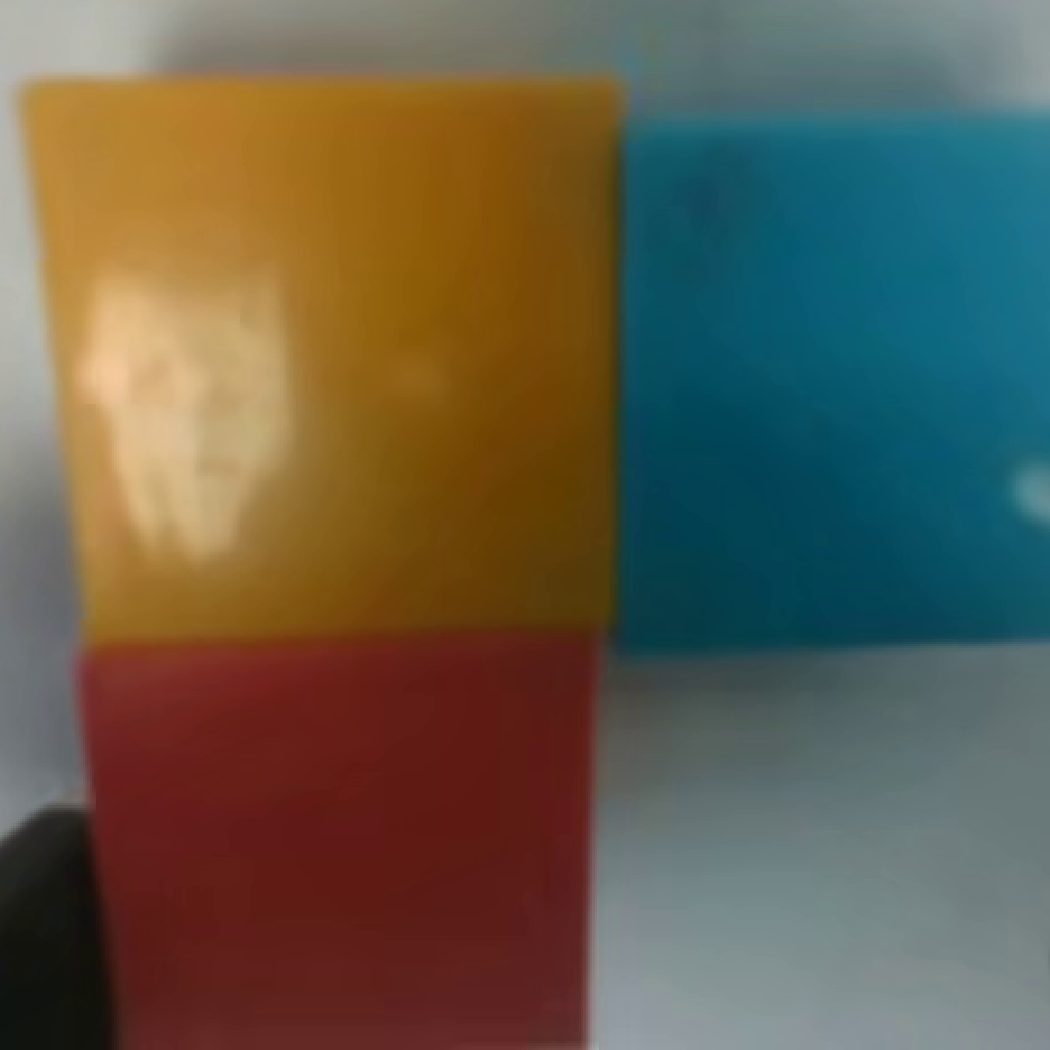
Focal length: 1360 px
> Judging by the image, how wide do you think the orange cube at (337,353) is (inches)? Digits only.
1.6
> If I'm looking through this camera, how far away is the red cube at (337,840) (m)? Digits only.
0.109
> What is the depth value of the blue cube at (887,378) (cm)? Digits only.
10.3
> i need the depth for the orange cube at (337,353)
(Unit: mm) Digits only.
99
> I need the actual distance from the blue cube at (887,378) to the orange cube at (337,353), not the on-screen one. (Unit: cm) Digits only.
4.1
